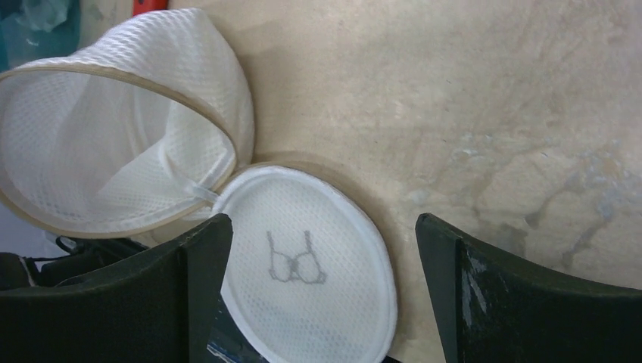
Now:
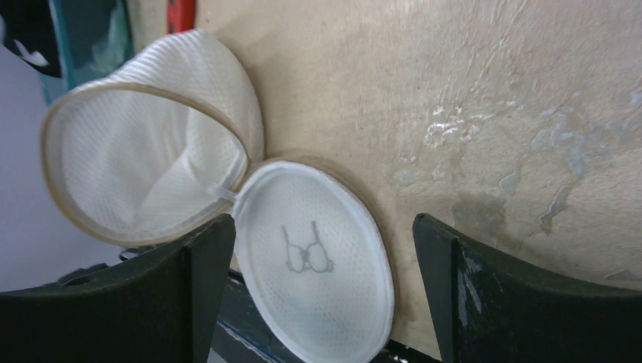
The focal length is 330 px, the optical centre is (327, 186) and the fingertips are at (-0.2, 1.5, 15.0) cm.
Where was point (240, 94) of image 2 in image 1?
[233, 87]
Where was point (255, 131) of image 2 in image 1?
[246, 129]
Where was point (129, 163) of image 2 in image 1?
[84, 149]
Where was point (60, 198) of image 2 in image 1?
out of view
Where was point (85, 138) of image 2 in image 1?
[29, 118]
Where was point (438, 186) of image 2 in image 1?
[456, 211]
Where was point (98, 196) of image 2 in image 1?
[42, 178]
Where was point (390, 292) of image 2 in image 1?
[393, 310]
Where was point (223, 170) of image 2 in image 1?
[205, 168]
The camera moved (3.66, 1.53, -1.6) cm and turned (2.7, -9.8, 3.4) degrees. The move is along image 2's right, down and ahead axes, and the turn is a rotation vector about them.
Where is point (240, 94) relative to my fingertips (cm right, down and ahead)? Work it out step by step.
In image 1: (233, 87)
Lens distortion: small
With the camera's turn undone = (233, 87) rotated by (-2.7, 9.8, -3.4) degrees = (288, 111)
Disparity in x = 288 - 240 = 48 px
Pixels from centre = 288 - 327 = -39 px
Depth = (focal length * move right - pixels from centre * move ahead) / disparity = (330 * 3.66 - (-39) * (-1.6)) / 48 = (1207.8 - 62.4) / 48 = 1145.4 / 48 = 23.9 cm
Right of the camera = (x - centre x) * depth / focal length = (240 - 327) * 23.9 / 330 = -6.3 cm
Down from the camera = (y - centre y) * depth / focal length = (94 - 186) * 23.9 / 330 = -6.7 cm
Offset = (right, down, depth) - fingertips = (-6.3, -6.7, 23.9) - (-0.2, 1.5, 15.0) = (-6.1, -8.2, 8.9) cm
Between the fingers? no
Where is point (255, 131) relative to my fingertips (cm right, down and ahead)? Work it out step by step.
In image 1: (246, 129)
Lens distortion: small
With the camera's turn undone = (246, 129) rotated by (-2.7, 9.8, -3.4) degrees = (302, 149)
Disparity in x = 302 - 255 = 47 px
Pixels from centre = 302 - 327 = -25 px
Depth = (focal length * move right - pixels from centre * move ahead) / disparity = (330 * 3.66 - (-25) * (-1.6)) / 47 = (1207.8 - 40) / 47 = 1167.8 / 47 = 24.8 cm
Right of the camera = (x - centre x) * depth / focal length = (255 - 327) * 24.8 / 330 = -5.4 cm
Down from the camera = (y - centre y) * depth / focal length = (131 - 186) * 24.8 / 330 = -4.1 cm
Offset = (right, down, depth) - fingertips = (-5.4, -4.1, 24.8) - (-0.2, 1.5, 15.0) = (-5.2, -5.6, 9.8) cm
Between the fingers? no
